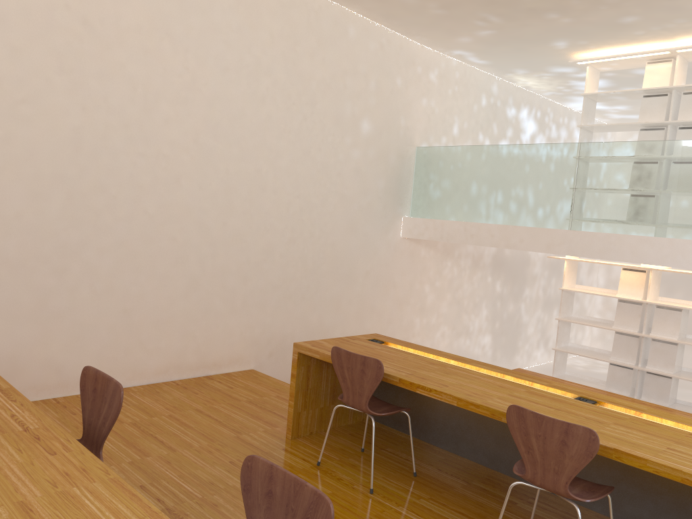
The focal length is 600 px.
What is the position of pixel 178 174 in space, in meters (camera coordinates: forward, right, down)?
(4.58, -1.28, -0.65)

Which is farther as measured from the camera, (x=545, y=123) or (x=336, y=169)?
(x=545, y=123)

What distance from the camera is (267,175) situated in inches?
203

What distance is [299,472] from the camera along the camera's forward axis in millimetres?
3273

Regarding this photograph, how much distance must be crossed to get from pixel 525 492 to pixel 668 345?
334cm

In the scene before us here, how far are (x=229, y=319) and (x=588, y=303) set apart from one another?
23.7ft

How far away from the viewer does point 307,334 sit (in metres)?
5.71

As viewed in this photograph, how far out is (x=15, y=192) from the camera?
380 centimetres

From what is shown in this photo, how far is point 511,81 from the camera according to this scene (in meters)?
7.63

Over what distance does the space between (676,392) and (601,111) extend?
4697 millimetres

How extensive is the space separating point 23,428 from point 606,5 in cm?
505

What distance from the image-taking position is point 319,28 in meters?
5.39

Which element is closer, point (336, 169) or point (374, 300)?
point (336, 169)

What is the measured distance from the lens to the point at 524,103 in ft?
26.3

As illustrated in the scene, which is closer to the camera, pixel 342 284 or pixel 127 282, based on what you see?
pixel 127 282

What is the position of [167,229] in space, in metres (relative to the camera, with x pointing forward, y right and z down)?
(4.57, -1.36, -0.23)

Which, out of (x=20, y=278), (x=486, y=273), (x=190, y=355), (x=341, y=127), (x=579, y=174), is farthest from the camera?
(x=486, y=273)

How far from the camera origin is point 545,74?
717 centimetres

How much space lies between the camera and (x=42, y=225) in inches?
155

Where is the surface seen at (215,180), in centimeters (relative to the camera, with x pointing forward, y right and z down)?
(481, -105, -63)

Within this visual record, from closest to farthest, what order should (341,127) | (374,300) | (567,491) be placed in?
(567,491) → (341,127) → (374,300)

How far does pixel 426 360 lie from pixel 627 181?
2633mm

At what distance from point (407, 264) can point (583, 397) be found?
12.1 feet
